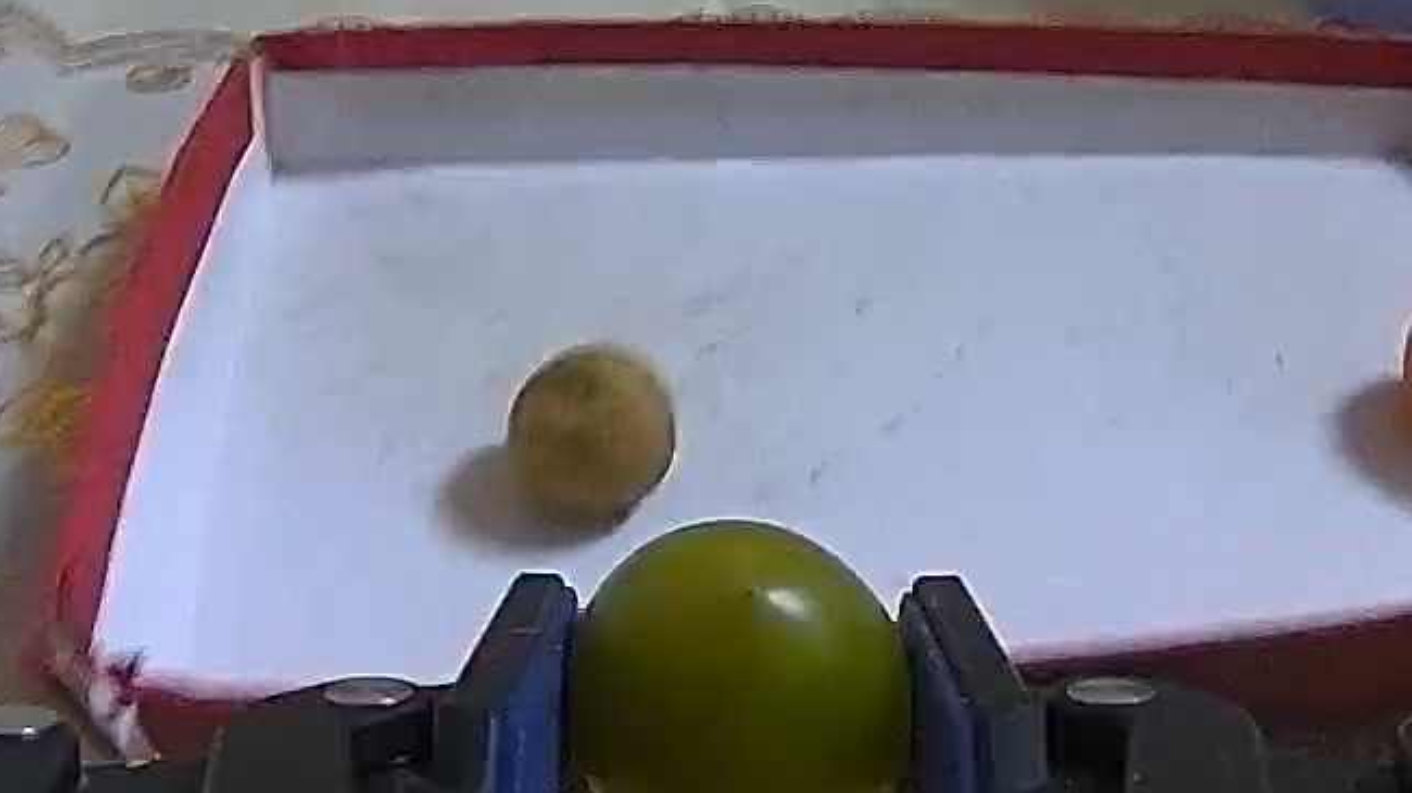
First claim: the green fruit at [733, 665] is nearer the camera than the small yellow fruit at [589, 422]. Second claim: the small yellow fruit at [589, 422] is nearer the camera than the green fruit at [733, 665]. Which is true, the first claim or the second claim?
the first claim

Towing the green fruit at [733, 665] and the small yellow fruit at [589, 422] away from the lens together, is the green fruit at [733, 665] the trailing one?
yes

